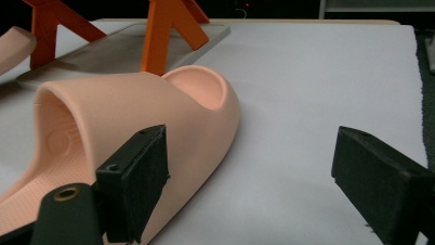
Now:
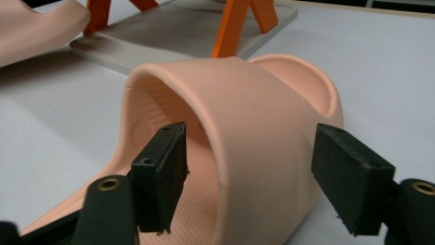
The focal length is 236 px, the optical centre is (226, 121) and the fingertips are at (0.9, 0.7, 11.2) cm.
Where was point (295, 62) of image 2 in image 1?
[202, 70]
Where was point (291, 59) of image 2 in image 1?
[199, 68]
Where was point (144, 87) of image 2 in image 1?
[52, 102]
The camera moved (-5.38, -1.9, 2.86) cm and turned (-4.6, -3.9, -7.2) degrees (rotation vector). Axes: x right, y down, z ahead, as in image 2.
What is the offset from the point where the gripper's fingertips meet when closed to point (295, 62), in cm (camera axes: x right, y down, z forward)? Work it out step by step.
Same point in image 1: (202, 70)
Lens distortion: small
Corrected for the turn = (202, 70) rotated by (4.6, 3.9, 7.2) degrees = (226, 48)
Shift in x = 226 − 295 = -69 px
Pixels from centre = 226 − 226 = 0 px
Depth = (focal length × move right − pixels from centre × move ahead) / shift = (236 × (-5.38) − 0 × 2.86) / (-69) = (-1269.68 − 0) / (-69) = -1269.68 / (-69) = 18.4 cm
Right of the camera = (x − centre x) × depth / focal length = (295 − 226) × 18.4 / 236 = 5.4 cm
Down from the camera = (y − centre y) × depth / focal length = (62 − 121) × 18.4 / 236 = -4.6 cm
Offset = (right, down, depth) − fingertips = (5.4, -4.6, 18.4) − (0.9, 0.7, 11.2) = (4.5, -5.3, 7.2) cm
If I closed now, would that point be between the fingertips? no
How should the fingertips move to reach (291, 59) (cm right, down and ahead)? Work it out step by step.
Same point in image 1: (199, 68)
Lens distortion: small
Corrected for the turn = (199, 68) rotated by (4.6, 3.9, 7.2) degrees = (223, 46)
Shift in x = 223 − 291 = -68 px
Pixels from centre = 223 − 226 = -3 px
Depth = (focal length × move right − pixels from centre × move ahead) / shift = (236 × (-5.38) − (-3) × 2.86) / (-68) = (-1269.68 − (-8.58)) / (-68) = -1261.1 / (-68) = 18.5 cm
Right of the camera = (x − centre x) × depth / focal length = (291 − 226) × 18.5 / 236 = 5.1 cm
Down from the camera = (y − centre y) × depth / focal length = (59 − 121) × 18.5 / 236 = -4.9 cm
Offset = (right, down, depth) − fingertips = (5.1, -4.9, 18.5) − (0.9, 0.7, 11.2) = (4.2, -5.6, 7.3) cm
If I closed now, would that point be between the fingertips? no
